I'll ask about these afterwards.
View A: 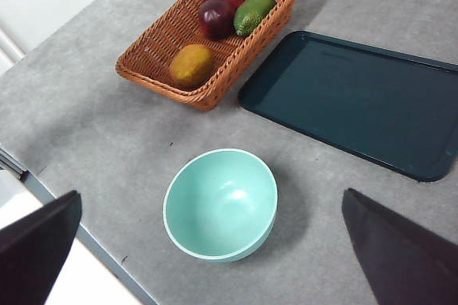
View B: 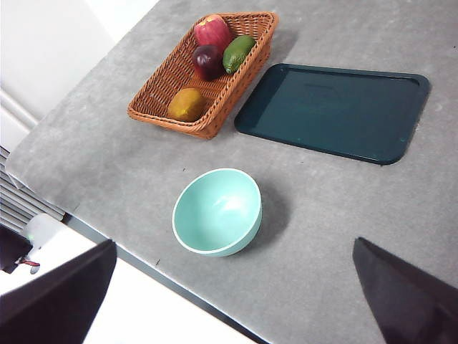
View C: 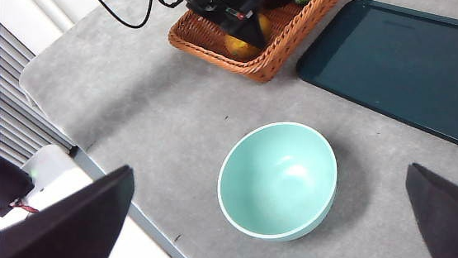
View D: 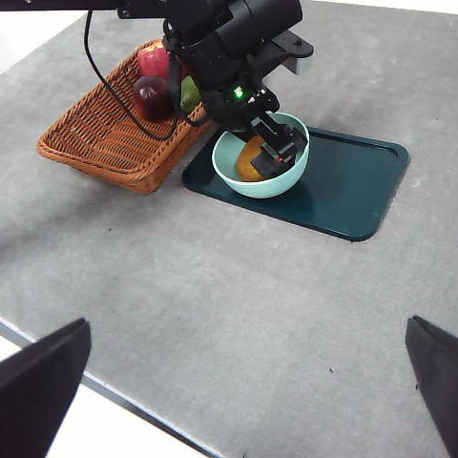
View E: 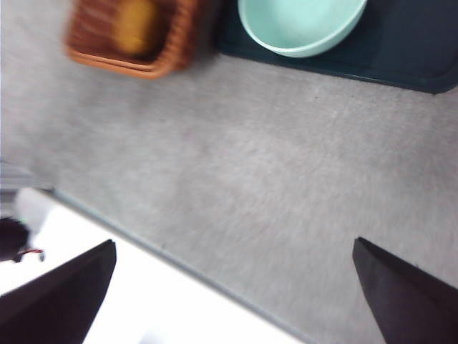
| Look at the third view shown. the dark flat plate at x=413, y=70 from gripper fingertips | 372mm |
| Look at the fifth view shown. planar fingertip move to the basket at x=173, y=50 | 66mm left and 67mm up |
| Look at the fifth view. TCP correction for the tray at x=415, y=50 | 162mm right and 68mm up |
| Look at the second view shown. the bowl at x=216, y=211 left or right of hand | Left |
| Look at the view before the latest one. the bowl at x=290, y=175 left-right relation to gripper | Right |
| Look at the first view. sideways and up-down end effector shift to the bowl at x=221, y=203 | 11mm right and 172mm down |
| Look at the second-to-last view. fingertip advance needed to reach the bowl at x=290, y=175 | 373mm |
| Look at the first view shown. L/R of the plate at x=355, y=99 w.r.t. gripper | Right |
